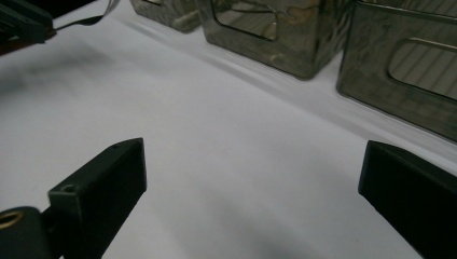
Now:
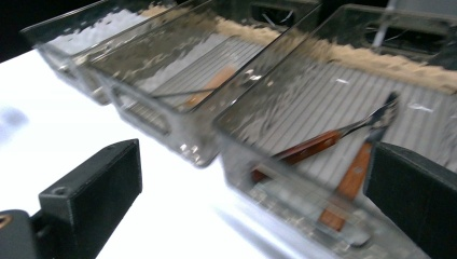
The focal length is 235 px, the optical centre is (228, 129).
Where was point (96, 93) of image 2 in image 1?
[184, 19]
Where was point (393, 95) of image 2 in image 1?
out of view
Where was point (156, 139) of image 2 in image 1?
[250, 58]
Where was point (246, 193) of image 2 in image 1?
[365, 103]
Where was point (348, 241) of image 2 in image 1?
out of view
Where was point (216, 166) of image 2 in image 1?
[320, 81]
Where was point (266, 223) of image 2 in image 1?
[392, 131]
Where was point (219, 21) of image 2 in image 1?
out of view
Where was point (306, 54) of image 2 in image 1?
out of view
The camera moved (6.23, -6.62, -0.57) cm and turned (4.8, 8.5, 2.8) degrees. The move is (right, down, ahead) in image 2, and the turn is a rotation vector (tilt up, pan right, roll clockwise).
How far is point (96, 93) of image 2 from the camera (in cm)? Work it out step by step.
Match in image 1: (184, 19)
Lens distortion: small
With the camera's turn undone = (184, 19) rotated by (-4.8, -8.5, -2.8) degrees = (144, 41)
Shift in y = 41 − 93 = -52 px
Pixels from centre = 41 − 129 = -88 px
Depth = (focal length × move down − pixels from centre × move ahead) / shift = (235 × (-6.62) − (-88) × (-0.57)) / (-52) = (-1555.7 − 50.16) / (-52) = -1605.86 / (-52) = 30.9 cm
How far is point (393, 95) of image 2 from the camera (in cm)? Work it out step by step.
Match in image 1: out of view, so can't triangulate
Depth by eye ≈ 27.4 cm
